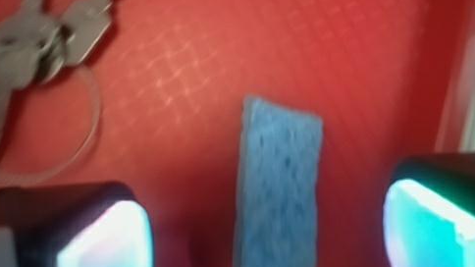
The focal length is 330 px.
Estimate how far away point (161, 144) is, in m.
0.128
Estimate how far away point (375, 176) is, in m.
0.135
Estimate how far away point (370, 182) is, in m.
0.135
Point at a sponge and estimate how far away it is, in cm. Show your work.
Pixel: (282, 138)
Edges: (237, 202), (316, 206)
Size in pixels = √((316 - 237)² + (206 - 202)²) = 79 px
True size ≈ 2.8 cm
Distance from the camera = focal length · true size / size in pixels = 330 · 2.8 / 79 = 11.7 cm
